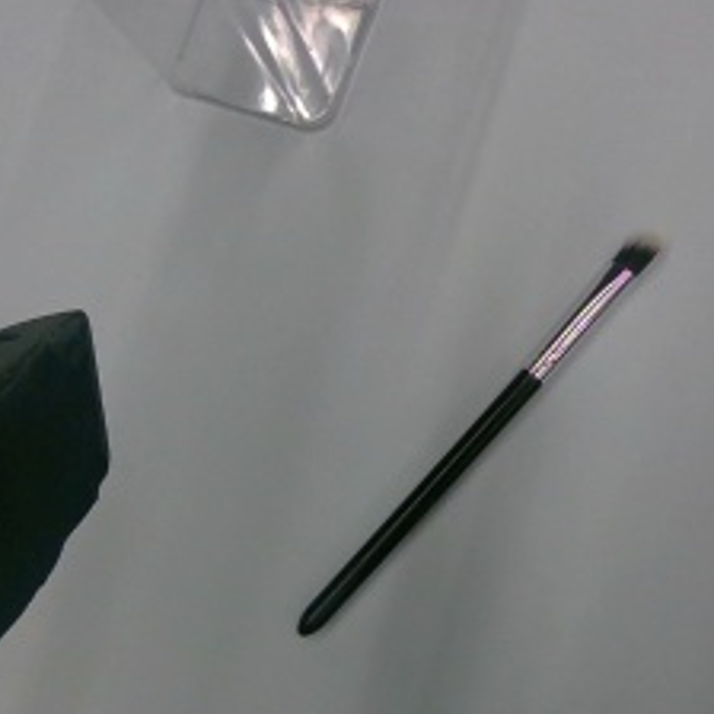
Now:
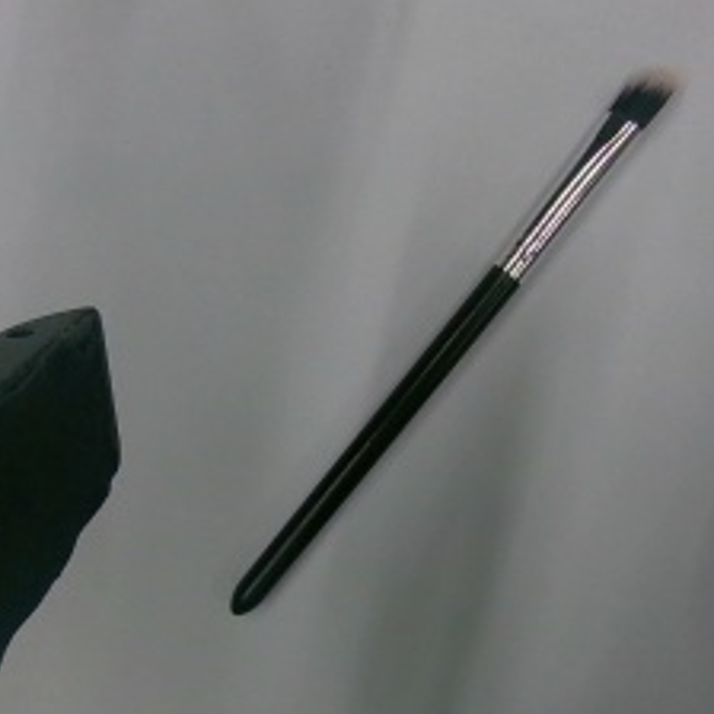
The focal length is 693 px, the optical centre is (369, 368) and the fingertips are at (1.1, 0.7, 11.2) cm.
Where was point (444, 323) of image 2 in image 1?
[484, 408]
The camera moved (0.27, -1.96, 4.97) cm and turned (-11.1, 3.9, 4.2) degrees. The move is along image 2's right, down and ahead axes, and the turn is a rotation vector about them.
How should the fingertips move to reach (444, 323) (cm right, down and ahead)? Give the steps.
In image 1: (484, 408)
Lens distortion: small
Without the rotation = (484, 408) rotated by (11.1, -3.9, -4.2) degrees = (434, 267)
Disparity in y = 267 − 323 = -56 px
Pixels from centre = 267 − 368 = -101 px
Depth = (focal length × move down − pixels from centre × move ahead) / disparity = (693 × (-1.96) − (-101) × 4.97) / (-56) = (-1358.28 − (-501.97)) / (-56) = -856.31 / (-56) = 15.3 cm
Right of the camera = (x − centre x) × depth / focal length = (444 − 369) × 15.3 / 693 = 1.7 cm
Down from the camera = (y − centre y) × depth / focal length = (323 − 368) × 15.3 / 693 = -1.0 cm
Offset = (right, down, depth) − fingertips = (1.7, -1.0, 15.3) − (1.1, 0.7, 11.2) = (0.6, -1.7, 4.1) cm
Between the fingers? no
